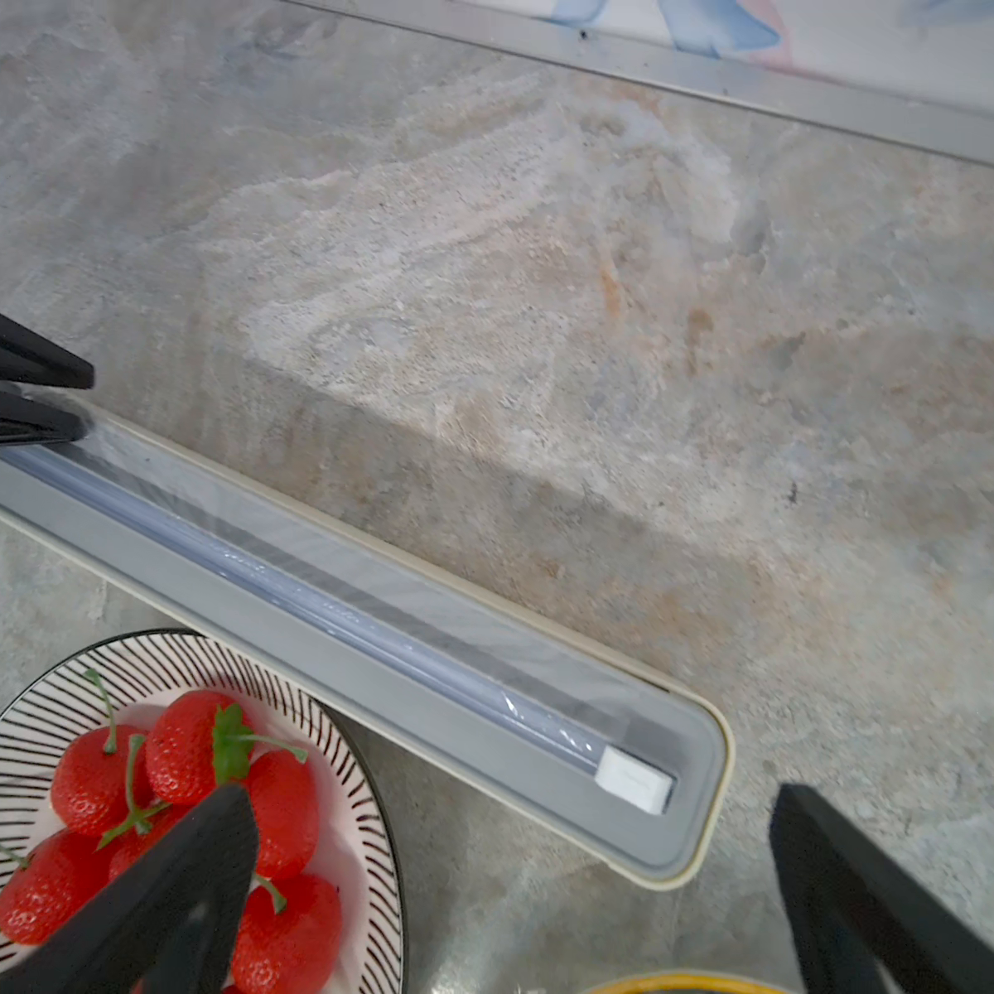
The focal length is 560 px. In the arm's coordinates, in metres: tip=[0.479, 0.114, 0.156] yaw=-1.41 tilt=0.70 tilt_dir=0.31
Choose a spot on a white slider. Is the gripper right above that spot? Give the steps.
White slider: at (635, 778)
Spot straight below the gripper: (558, 735)
Offset right in the image ≈ 0.023 m
Offset up in the image ≈ -0.010 m
Image right, in the arm's axes = (cos(yaw), sin(yaw)) = (cos(-1.41), sin(-1.41)) = (0.160, -0.987)
Image up, in the arm's axes = (-sin(yaw), cos(yaw)) = (0.987, 0.160)
Move = offset right * image right + offset up * image up = 0.023 * (0.160, -0.987) + (-0.010) * (0.987, 0.160) = (-0.006, -0.024) m
Goal = tip + move = (0.479, 0.114) + (-0.006, -0.024) = (0.473, 0.090) m
Distance to move = sqrt((-0.006)^2 + (-0.024)^2) = 0.025 m
Lined up (within 0.02 m)? 0.025 >= 0.02, so no
